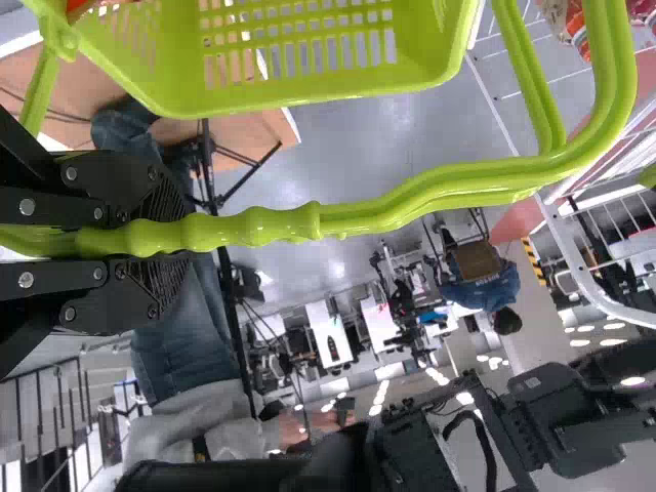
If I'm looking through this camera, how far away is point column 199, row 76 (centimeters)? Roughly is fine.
36
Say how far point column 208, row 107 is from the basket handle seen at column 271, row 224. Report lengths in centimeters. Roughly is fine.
25
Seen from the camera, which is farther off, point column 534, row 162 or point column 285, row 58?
point column 285, row 58
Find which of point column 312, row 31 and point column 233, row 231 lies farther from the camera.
point column 312, row 31
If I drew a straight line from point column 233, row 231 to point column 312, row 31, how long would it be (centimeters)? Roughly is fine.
26
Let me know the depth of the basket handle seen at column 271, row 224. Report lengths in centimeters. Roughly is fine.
16
